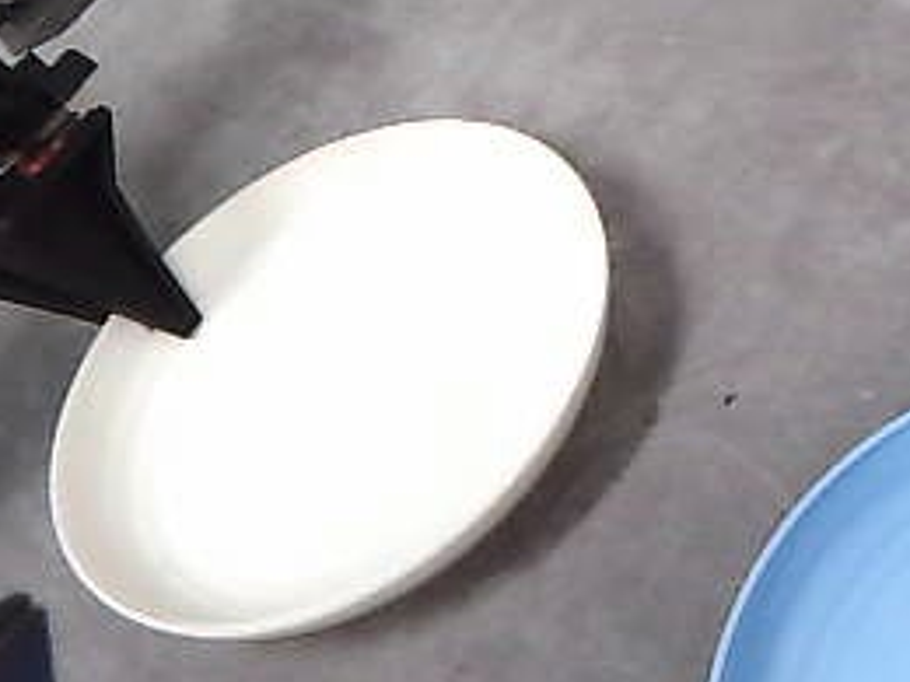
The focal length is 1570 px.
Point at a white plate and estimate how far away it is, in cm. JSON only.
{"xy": [271, 470], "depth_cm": 50.5}
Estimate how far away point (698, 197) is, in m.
0.52
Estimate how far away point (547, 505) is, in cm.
46.7
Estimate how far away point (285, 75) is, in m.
0.64
